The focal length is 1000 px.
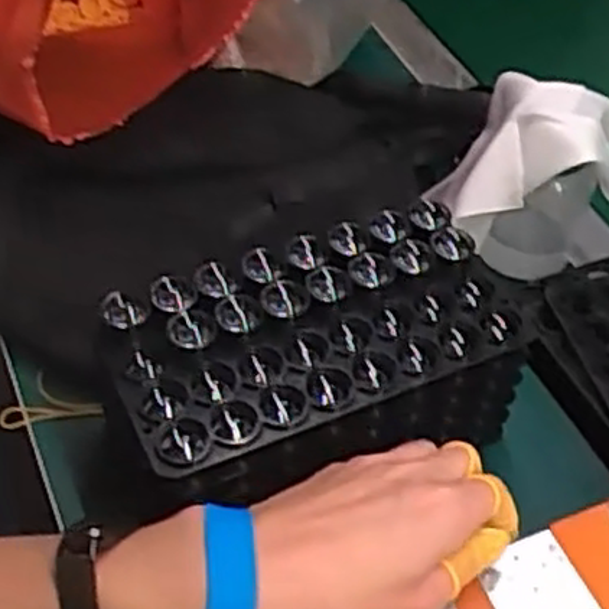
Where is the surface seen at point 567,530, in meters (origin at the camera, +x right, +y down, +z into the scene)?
(0.125, 0.107, 0.473)

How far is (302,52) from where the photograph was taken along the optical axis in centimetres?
71.7

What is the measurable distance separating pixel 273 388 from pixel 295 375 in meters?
0.012

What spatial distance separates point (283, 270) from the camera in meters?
0.481

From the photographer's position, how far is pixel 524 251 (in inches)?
24.14

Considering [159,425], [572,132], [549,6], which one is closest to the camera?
[159,425]

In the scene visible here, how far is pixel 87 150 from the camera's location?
0.617 meters

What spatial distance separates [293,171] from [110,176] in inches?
4.54

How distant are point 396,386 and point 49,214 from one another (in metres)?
0.281

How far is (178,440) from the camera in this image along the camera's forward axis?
43.0 centimetres

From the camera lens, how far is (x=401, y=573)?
1.278 feet

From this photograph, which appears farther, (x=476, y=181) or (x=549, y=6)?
(x=549, y=6)

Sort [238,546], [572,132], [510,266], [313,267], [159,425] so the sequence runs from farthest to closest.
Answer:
1. [510,266]
2. [572,132]
3. [313,267]
4. [159,425]
5. [238,546]

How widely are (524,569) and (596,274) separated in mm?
212

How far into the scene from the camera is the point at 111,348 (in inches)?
18.19

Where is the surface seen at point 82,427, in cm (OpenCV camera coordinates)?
(-11.9, 6.6, 53.7)

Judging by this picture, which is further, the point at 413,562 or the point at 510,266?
the point at 510,266

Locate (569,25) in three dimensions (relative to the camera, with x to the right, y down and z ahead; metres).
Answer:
(0.258, -0.272, 0.961)

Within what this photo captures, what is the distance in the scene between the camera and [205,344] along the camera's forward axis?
1.487 feet

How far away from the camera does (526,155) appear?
549mm

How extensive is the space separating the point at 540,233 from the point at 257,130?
0.195 m

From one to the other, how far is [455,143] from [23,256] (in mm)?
289

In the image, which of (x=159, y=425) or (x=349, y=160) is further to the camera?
(x=349, y=160)
